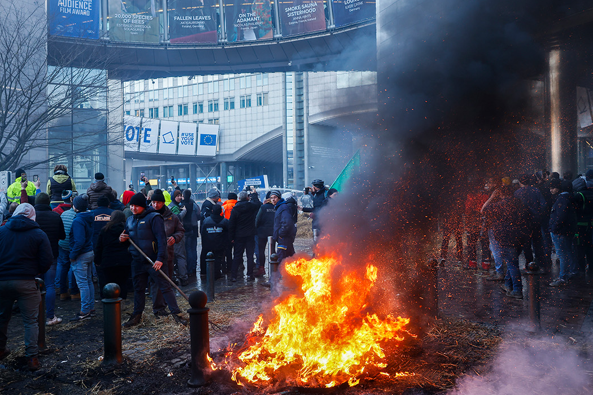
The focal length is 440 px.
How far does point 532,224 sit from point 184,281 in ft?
22.5

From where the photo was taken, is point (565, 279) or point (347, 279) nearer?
point (347, 279)

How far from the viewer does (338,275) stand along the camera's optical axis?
526 centimetres

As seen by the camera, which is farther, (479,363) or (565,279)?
(565,279)

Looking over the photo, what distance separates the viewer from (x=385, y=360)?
15.2ft

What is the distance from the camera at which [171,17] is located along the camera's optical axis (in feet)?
93.1

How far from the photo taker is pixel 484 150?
664cm

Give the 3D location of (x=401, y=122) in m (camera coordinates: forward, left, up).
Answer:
(6.15, -1.47, 1.05)

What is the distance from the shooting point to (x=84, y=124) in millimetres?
24043

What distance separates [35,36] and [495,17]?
58.5ft

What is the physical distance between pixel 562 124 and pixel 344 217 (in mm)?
8116

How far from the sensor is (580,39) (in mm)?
6006

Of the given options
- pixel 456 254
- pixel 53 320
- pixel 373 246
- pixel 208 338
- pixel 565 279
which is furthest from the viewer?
pixel 456 254

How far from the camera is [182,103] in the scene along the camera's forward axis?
51.0 metres

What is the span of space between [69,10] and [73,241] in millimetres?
22663

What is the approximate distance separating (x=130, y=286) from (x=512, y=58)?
8.02m

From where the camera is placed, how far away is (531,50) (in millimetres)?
6028

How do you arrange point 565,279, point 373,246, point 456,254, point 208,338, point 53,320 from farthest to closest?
point 456,254 > point 565,279 > point 53,320 > point 373,246 > point 208,338

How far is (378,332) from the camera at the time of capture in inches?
198

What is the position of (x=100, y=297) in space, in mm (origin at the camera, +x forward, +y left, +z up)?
(8858, 3800, -1946)

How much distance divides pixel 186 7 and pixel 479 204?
25516 mm

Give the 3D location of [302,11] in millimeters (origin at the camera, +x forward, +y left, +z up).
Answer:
(27487, -433, 11632)
